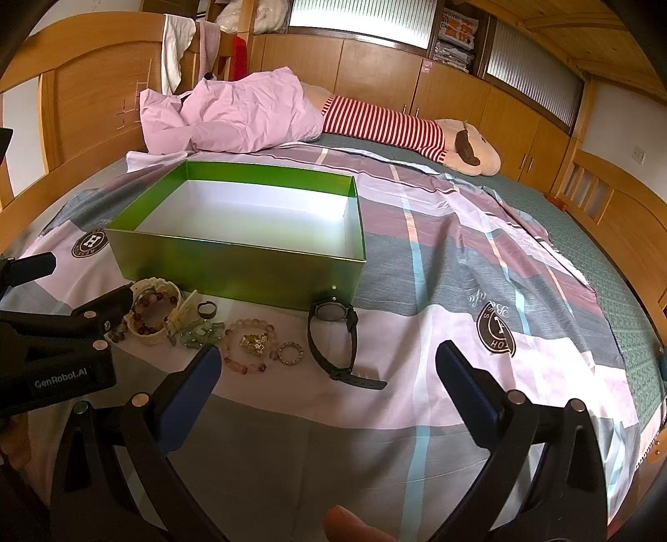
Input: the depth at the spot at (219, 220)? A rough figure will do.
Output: 35cm
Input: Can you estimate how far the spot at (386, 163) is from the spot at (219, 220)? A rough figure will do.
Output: 54cm
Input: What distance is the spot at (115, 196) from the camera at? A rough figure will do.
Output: 34cm
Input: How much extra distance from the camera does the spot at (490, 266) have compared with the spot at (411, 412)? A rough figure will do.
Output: 18cm
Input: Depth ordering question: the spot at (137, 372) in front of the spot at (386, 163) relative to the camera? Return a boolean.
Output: true
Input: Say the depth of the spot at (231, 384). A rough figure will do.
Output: 18cm
